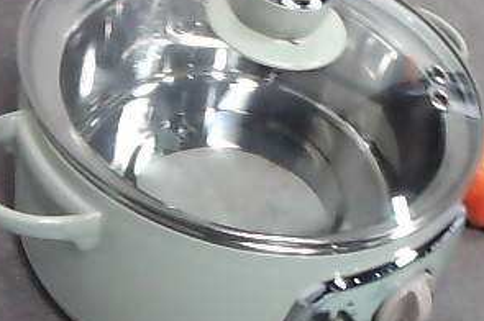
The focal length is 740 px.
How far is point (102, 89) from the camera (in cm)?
41.7
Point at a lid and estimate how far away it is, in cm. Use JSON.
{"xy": [237, 85], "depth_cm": 49.1}
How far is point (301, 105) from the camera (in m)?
0.50
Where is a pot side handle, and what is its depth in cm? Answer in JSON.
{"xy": [79, 226], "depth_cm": 31.8}
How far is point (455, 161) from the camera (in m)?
0.39
